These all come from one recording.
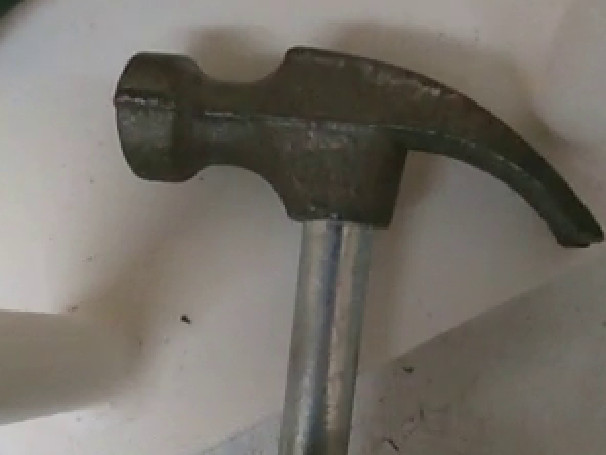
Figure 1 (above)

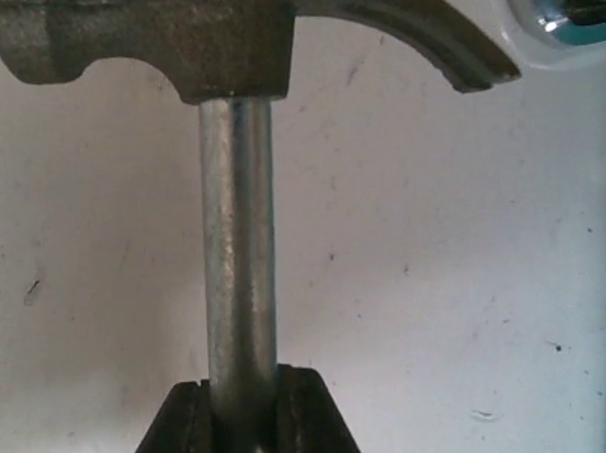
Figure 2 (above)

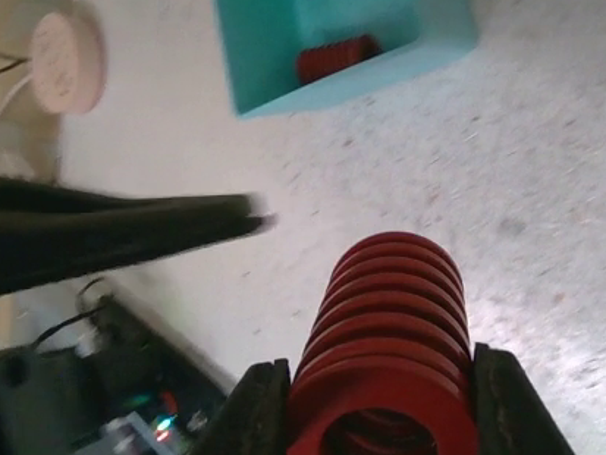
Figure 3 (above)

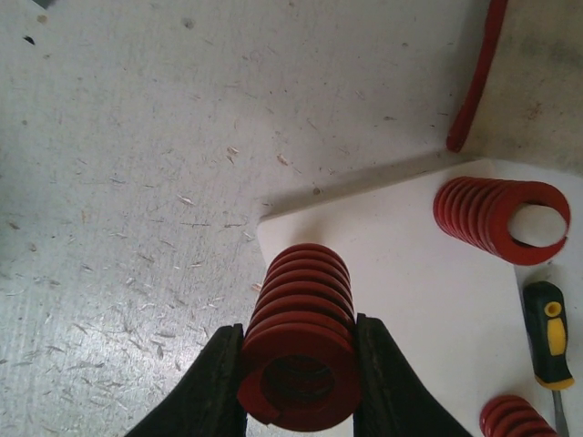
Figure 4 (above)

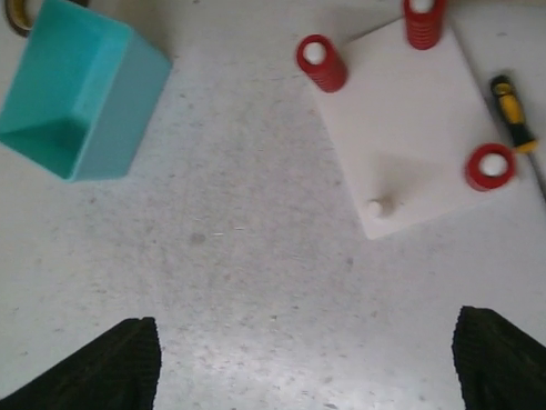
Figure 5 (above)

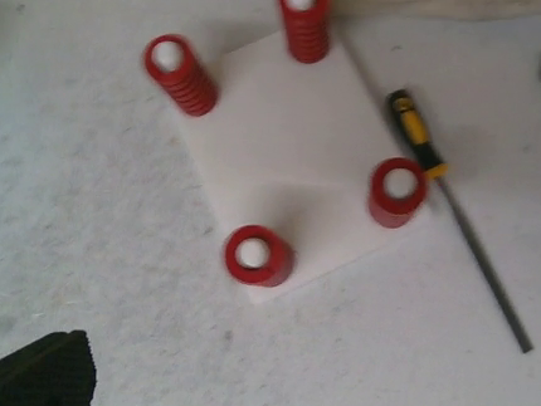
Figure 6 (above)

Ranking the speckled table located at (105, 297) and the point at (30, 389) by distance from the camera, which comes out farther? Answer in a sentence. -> My answer is the speckled table located at (105, 297).
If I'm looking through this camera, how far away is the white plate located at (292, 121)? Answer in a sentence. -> I'd estimate 12.4 in.
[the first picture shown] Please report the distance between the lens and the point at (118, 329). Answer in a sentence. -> It's 4.7 in away.
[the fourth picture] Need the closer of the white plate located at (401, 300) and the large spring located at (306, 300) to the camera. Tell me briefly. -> Closer: the large spring
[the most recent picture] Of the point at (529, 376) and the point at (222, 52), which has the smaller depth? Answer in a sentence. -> The point at (529, 376) is the nearer one.
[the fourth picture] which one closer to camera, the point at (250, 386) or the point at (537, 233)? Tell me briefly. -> the point at (250, 386)
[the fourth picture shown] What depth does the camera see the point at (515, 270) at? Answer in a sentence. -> It's 7.6 in away.
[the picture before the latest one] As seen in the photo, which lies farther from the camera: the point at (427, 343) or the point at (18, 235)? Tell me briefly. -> The point at (18, 235).
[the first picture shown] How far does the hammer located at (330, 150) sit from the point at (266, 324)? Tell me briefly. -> Estimated: 1.2 in.
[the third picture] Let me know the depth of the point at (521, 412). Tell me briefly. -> 2.7 in, roughly.
